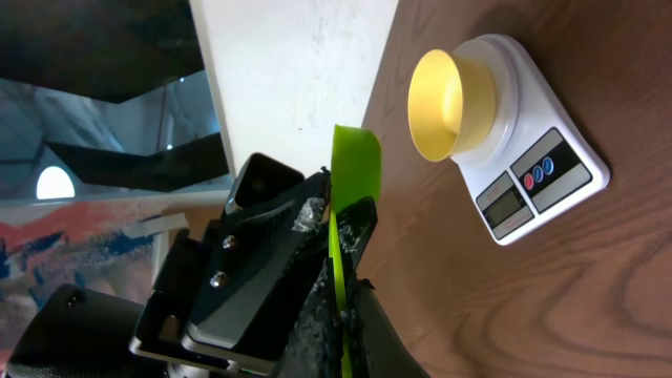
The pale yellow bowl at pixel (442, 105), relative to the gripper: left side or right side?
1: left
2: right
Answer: 2
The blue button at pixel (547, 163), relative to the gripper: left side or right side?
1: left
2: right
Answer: 2
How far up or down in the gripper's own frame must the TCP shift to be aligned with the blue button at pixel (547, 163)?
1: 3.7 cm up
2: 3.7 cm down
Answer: 2
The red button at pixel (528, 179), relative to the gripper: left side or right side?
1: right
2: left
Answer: 1
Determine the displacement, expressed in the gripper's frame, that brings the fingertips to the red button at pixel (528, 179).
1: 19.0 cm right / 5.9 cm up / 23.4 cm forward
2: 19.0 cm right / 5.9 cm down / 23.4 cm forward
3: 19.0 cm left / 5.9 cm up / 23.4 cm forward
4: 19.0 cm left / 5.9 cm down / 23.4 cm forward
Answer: 2
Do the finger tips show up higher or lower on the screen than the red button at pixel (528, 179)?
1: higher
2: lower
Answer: 2
